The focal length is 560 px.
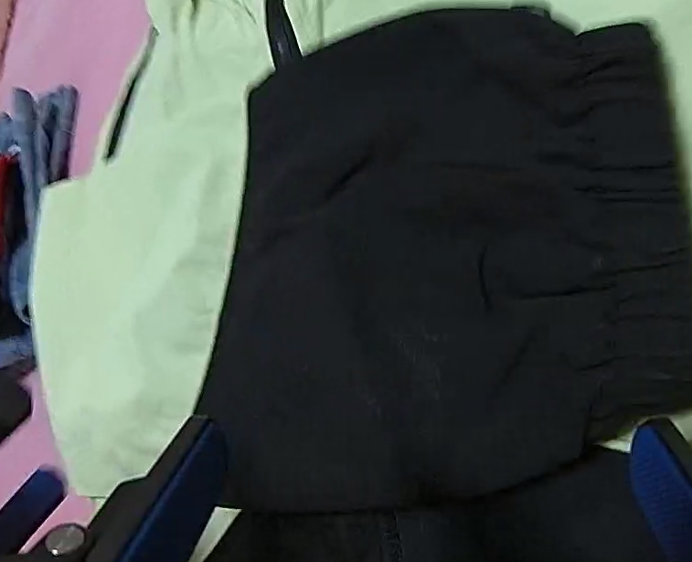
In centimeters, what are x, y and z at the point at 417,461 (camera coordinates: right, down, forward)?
(2.1, 5.7, 17.0)

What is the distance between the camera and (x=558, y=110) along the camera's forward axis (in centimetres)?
15.1

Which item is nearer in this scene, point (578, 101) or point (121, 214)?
point (578, 101)

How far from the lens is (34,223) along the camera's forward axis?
17.36 inches

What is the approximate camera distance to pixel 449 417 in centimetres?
16.5

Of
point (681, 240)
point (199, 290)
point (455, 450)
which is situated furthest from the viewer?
point (199, 290)

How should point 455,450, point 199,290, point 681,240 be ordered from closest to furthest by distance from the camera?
point 681,240
point 455,450
point 199,290

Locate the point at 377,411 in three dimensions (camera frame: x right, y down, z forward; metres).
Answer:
(0.010, 0.043, 0.180)

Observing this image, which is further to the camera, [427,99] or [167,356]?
[167,356]

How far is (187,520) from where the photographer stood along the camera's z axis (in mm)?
96

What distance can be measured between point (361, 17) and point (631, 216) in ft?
0.469

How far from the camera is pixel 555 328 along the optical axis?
149 millimetres

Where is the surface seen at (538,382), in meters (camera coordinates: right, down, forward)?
(0.054, 0.029, 0.149)

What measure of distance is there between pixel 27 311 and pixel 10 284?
4.1 cm

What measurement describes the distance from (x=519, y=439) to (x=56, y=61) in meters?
0.668

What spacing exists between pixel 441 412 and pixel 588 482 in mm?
50

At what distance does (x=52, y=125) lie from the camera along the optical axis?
0.457m

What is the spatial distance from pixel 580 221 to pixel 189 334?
20.3cm

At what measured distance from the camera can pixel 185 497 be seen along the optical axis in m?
0.096

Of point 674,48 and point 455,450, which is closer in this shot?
point 674,48

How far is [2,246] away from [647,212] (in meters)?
0.517

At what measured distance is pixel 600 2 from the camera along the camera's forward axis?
0.147 meters

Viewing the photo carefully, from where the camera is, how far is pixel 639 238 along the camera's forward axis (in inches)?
5.38
